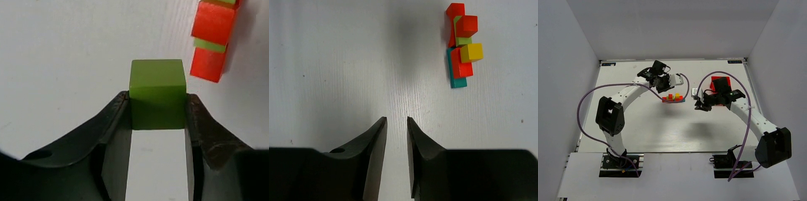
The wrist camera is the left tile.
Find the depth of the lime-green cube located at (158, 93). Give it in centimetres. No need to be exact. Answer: Looks like 13 cm.
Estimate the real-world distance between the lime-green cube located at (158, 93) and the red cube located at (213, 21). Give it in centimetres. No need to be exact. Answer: Best guess: 8 cm.
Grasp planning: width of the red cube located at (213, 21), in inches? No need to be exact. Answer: About 1 in, judging by the image.
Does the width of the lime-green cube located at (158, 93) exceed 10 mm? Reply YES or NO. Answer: YES.
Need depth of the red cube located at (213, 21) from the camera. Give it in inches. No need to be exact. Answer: It's about 8 in away.
